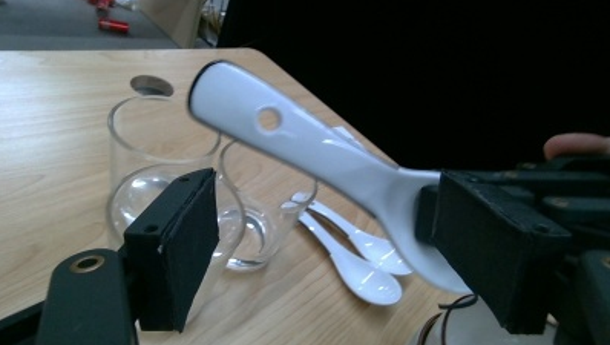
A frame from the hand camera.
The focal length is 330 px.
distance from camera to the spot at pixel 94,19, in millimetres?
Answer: 1765
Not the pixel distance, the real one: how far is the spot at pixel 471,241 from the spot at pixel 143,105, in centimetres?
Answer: 23.2
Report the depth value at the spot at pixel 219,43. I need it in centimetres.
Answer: 151.2
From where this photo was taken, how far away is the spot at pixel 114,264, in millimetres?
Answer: 61
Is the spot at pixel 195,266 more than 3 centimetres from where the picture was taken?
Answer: Yep
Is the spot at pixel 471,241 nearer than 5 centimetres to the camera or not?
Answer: Nope
